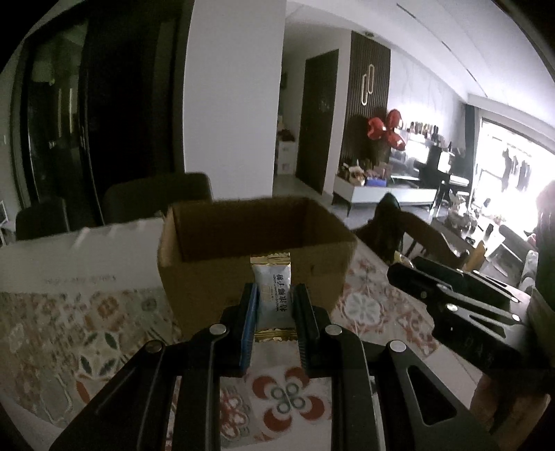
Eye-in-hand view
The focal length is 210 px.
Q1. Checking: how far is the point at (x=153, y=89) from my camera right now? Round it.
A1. 38 in

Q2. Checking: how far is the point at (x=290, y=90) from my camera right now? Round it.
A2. 125 in

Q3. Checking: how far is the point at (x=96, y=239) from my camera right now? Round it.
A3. 18 in

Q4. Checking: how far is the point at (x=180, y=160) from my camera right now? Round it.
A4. 45 in

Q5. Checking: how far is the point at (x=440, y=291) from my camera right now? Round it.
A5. 4 in

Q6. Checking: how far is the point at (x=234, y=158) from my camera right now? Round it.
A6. 50 in

